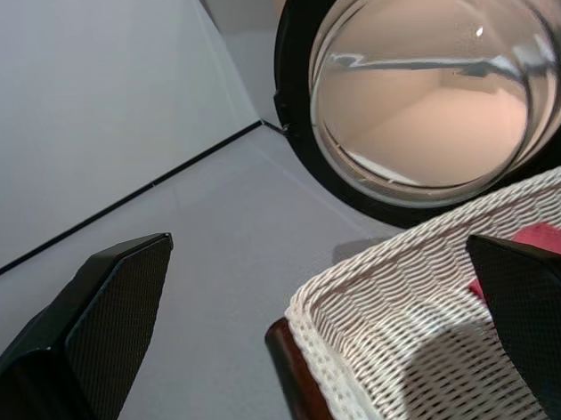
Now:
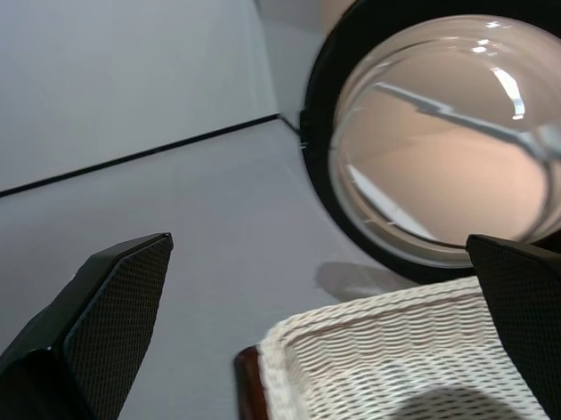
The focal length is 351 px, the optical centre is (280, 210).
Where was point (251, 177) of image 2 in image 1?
[248, 185]
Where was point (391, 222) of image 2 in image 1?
[391, 180]
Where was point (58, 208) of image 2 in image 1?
[71, 263]
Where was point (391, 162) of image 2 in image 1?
[373, 119]
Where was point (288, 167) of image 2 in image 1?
[281, 167]
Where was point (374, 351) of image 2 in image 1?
[401, 296]
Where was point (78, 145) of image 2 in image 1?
[76, 198]
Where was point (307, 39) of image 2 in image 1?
[268, 38]
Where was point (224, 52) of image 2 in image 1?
[193, 73]
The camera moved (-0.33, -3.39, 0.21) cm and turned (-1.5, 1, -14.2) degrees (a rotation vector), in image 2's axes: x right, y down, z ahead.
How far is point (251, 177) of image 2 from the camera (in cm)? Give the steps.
Match in image 1: (248, 185)
Lens distortion: small
Corrected for the turn = (248, 185) rotated by (1.5, -1, 14.2) degrees = (250, 168)
Shift in y = 168 − 177 = -9 px, too small to triangulate
Depth by eye ≈ 137.3 cm
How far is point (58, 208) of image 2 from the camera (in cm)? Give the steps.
Match in image 1: (71, 263)
Lens distortion: small
Corrected for the turn = (71, 263) rotated by (1.5, -1, 14.2) degrees = (57, 200)
Shift in y = 200 − 208 = -8 px, too small to triangulate
Depth by eye ≈ 148.3 cm
